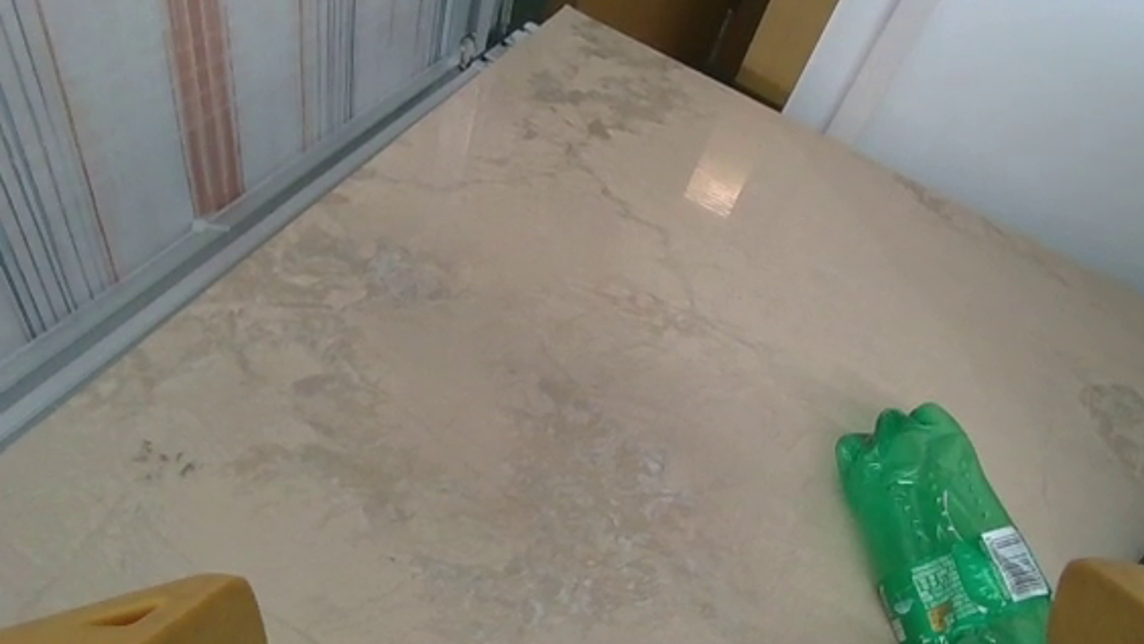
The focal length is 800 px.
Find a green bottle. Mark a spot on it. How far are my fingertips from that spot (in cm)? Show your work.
Where the fingertips would meet: pixel (648, 602), depth ≈ 9.4 cm
Green bottle: pixel (964, 588), depth ≈ 34.2 cm
Forward = object depth - fingertip depth = 34.2 - 9.4 = 24.8 cm
Right of the fingertips ≈ 13.9 cm
Down from the fingertips ≈ 8.5 cm
Straight-line distance = √(forward² + right² + down²) = √(24.8² + 13.9² + 8.5²) = 29.7 cm
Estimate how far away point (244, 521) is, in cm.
30.2
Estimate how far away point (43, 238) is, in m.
0.353
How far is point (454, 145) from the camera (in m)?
0.478
